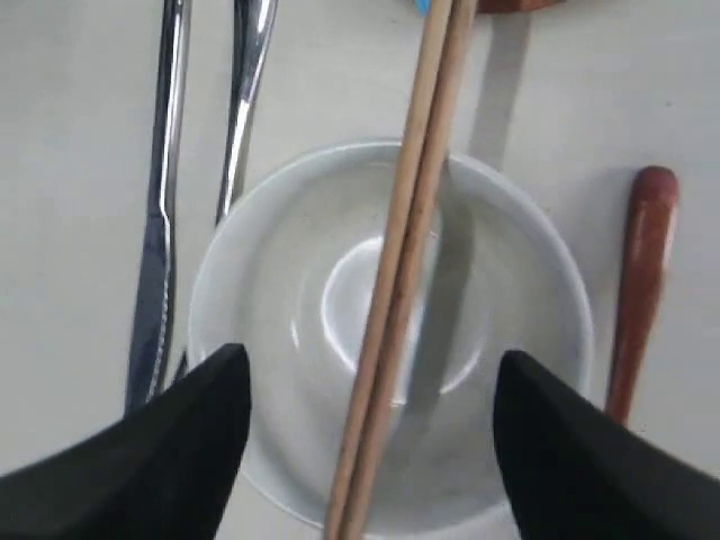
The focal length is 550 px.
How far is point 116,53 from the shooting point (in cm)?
25.2

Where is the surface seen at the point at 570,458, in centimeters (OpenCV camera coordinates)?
(3.1, 3.1, 8.3)

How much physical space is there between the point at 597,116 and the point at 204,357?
160 mm

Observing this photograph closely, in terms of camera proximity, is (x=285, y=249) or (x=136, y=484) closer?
(x=136, y=484)

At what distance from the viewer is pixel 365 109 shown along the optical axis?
0.222 m

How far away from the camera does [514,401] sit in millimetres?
106

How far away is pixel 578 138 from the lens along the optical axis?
0.202 m

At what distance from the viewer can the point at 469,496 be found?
0.633 feet

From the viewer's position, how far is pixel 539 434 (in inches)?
3.73

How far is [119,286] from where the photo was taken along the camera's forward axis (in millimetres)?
262

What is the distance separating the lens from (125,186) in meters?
0.256

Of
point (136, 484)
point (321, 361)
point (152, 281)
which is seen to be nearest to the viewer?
point (136, 484)

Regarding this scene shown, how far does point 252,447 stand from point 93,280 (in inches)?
5.12

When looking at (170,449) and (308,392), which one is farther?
(308,392)

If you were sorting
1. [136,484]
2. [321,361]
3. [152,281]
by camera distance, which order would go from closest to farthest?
[136,484] < [321,361] < [152,281]

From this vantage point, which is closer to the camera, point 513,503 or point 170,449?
point 170,449

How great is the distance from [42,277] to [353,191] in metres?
0.177

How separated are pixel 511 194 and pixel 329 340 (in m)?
0.102

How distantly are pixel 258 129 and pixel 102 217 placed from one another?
8.9cm

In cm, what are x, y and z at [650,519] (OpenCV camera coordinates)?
(3.1, 2.9, 6.0)

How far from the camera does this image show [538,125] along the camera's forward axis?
20.5 cm

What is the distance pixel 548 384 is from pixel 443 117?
0.080 metres

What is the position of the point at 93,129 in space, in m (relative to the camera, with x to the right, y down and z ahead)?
(-0.123, -0.055, 0.259)
